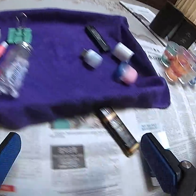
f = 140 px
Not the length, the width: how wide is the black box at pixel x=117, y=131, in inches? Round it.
1 inch, roughly.
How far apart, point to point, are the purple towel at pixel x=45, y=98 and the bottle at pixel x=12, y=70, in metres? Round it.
Estimated: 0.06 metres.
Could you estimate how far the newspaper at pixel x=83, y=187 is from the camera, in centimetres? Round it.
Roughly 14 centimetres.
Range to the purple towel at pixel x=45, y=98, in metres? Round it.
Looks like 0.15 metres.
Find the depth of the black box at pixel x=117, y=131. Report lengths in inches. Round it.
Estimated at 7 inches.
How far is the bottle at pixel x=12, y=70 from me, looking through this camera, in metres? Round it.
0.16 metres from the camera.
